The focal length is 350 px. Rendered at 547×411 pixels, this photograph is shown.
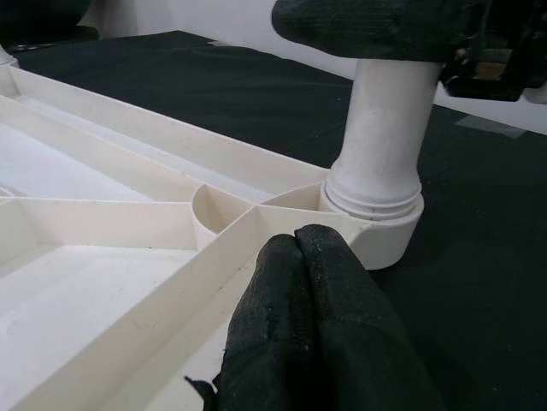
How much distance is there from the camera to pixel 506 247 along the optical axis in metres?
0.23

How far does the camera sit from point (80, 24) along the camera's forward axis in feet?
2.90

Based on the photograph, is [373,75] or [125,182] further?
[125,182]

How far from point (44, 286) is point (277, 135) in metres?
0.24

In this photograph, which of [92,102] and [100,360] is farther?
[92,102]

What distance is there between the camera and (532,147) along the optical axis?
0.35m

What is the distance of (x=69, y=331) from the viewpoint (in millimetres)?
172

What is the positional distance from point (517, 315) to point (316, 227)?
162 millimetres

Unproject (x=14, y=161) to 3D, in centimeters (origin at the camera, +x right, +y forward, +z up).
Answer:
(-22.5, 29.9, 3.9)

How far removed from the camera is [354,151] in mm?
179

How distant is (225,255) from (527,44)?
0.536 feet

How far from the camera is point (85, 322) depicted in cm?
17.7

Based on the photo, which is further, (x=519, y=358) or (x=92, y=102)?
(x=92, y=102)

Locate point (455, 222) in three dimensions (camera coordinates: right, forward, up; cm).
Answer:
(13.2, 24.7, -1.2)

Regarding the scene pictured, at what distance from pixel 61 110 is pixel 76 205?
258mm

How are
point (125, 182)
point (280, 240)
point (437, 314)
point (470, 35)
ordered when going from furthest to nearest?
point (125, 182)
point (437, 314)
point (470, 35)
point (280, 240)

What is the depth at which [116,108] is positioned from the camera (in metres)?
0.33

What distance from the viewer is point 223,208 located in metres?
0.21

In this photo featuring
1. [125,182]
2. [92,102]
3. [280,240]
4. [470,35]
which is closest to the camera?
[280,240]

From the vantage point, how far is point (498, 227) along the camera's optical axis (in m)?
0.24

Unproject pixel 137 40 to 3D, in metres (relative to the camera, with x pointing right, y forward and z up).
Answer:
(-0.303, 0.764, 0.367)

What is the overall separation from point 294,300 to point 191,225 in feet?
0.49

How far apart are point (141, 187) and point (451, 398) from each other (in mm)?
231
